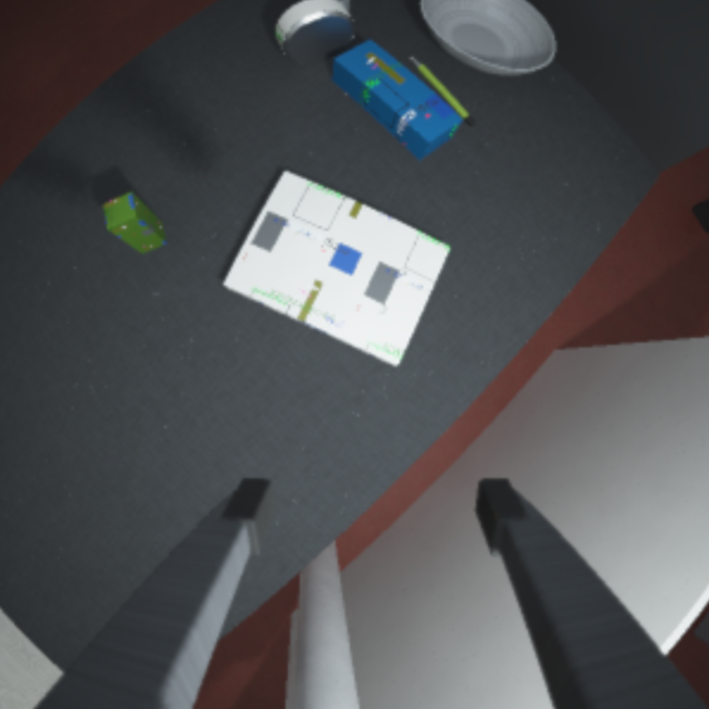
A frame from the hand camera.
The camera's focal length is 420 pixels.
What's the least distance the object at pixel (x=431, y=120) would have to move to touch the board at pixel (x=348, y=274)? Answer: 8.6 centimetres
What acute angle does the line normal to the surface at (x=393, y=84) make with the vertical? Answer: 0 degrees
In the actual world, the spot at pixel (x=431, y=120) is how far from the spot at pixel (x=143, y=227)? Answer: 29.9 centimetres
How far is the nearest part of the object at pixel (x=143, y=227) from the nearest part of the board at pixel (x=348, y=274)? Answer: 8.2 centimetres
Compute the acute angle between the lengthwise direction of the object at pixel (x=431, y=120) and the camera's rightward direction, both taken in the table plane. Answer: 48 degrees
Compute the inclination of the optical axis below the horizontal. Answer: 84 degrees
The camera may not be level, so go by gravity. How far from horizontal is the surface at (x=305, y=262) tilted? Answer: 0 degrees
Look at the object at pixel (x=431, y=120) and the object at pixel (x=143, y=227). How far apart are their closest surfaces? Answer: 24.9 centimetres
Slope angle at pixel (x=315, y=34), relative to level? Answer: 90 degrees
